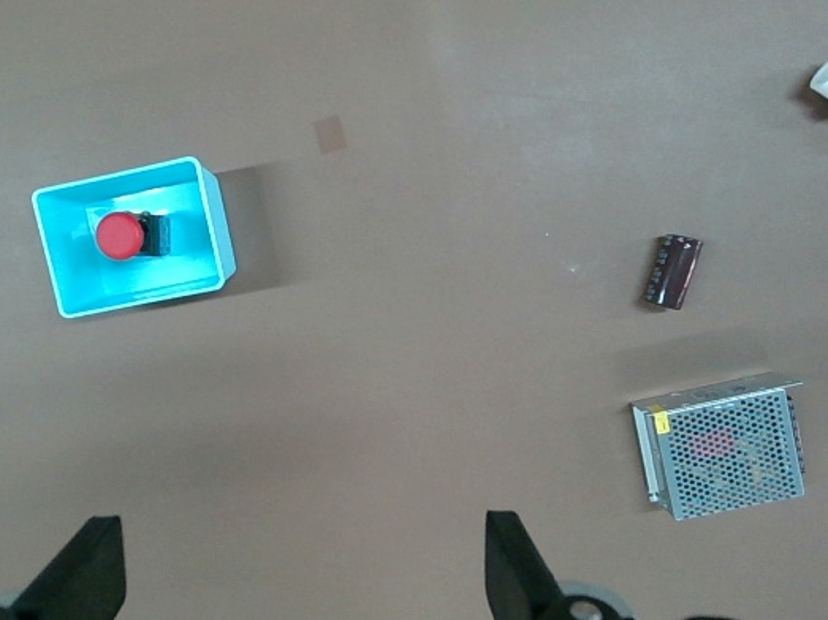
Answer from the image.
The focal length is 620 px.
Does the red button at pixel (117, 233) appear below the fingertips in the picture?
no
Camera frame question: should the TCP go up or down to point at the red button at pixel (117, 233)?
up
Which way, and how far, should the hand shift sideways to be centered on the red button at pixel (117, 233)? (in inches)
left: 6.8
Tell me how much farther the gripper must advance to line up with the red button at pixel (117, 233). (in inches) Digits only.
13.1
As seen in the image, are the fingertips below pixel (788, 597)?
no
